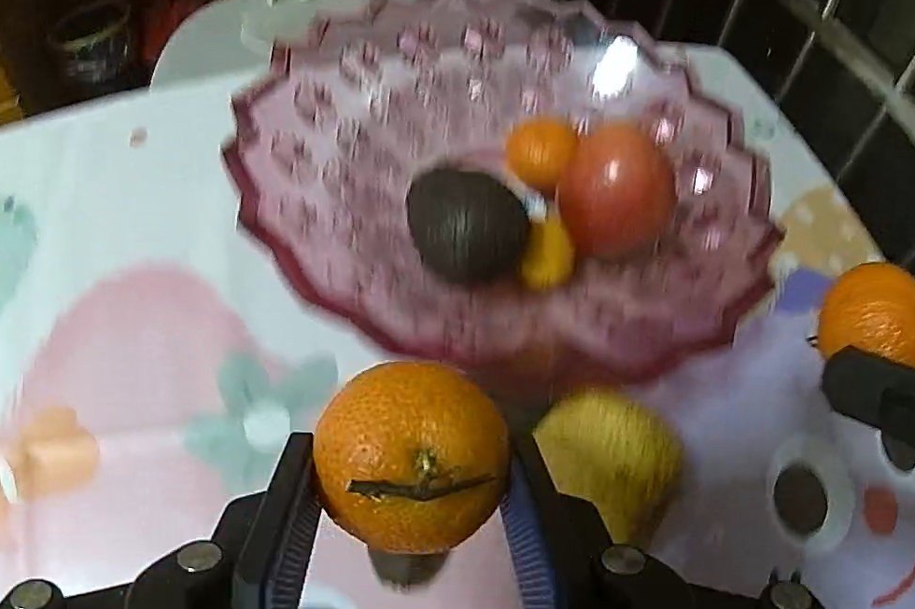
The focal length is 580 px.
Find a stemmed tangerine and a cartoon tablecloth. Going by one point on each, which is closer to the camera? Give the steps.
Stemmed tangerine: pixel (410, 455), depth ~ 10.1 cm
Cartoon tablecloth: pixel (106, 346), depth ~ 26.4 cm
Compare the depths: 10.1 < 26.4
Answer: stemmed tangerine
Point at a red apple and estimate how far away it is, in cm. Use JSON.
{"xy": [614, 189], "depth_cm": 24.6}
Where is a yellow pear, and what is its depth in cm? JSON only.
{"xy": [607, 448], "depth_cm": 18.1}
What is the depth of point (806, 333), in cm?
28.3
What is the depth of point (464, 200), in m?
0.24
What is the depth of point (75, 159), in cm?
33.2
